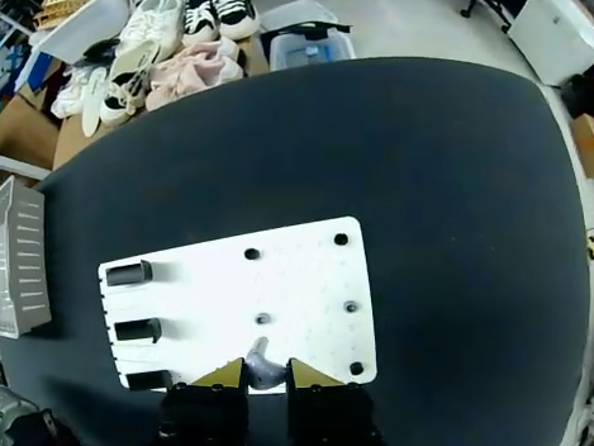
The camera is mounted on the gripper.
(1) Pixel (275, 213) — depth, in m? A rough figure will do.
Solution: 0.25 m, roughly.
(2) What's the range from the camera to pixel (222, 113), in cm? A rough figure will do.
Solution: Depth: 27 cm.
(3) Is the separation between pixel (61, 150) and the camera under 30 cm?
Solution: nope
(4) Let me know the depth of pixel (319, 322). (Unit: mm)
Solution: Close to 228 mm.
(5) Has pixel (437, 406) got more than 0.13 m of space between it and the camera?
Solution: yep
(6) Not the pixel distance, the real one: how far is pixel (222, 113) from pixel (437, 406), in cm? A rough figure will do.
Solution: Just about 40 cm.
